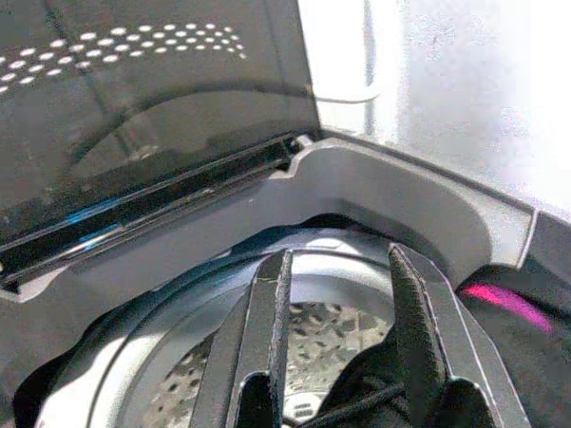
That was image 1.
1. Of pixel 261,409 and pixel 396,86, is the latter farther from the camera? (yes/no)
Yes.
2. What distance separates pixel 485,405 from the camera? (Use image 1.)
6.2 centimetres.
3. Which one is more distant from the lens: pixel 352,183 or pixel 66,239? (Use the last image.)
Pixel 352,183.
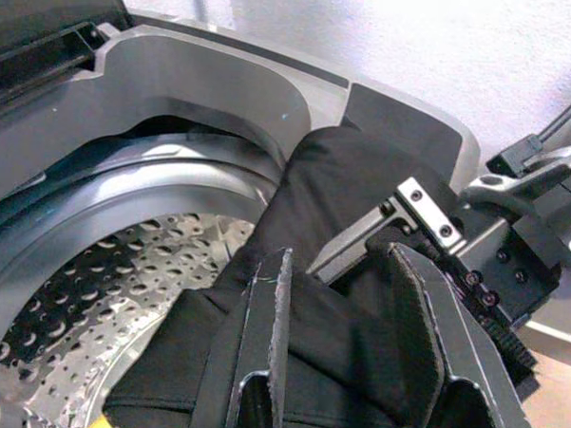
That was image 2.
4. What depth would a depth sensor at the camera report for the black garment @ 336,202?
23.2 centimetres.
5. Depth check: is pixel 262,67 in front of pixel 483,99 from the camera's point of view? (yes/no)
Yes.
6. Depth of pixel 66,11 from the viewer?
37.1 centimetres.
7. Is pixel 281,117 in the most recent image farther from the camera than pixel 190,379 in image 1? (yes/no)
No.
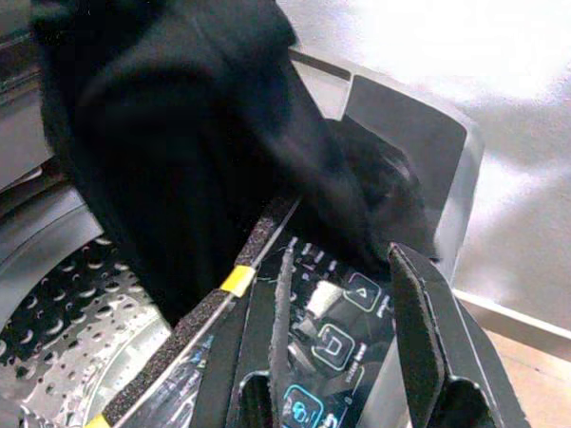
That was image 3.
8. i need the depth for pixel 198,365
11.0 centimetres.
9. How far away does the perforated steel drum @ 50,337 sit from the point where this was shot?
50.8 centimetres.
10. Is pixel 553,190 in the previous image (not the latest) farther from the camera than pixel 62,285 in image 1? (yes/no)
No.
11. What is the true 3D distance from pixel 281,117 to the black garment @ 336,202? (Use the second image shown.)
14.8 centimetres.
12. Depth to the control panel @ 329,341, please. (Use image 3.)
15.8 centimetres.
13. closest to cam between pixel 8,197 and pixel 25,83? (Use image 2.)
Pixel 25,83.
